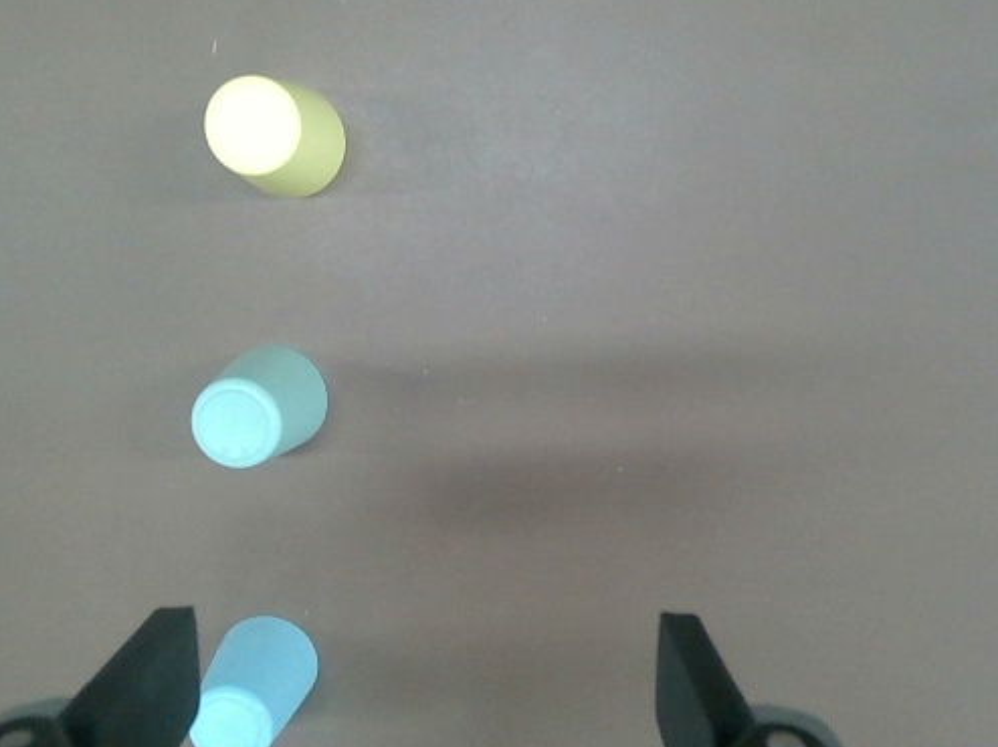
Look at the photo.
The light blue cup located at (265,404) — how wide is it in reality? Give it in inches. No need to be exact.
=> 3
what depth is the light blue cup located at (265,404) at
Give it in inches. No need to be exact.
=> 18
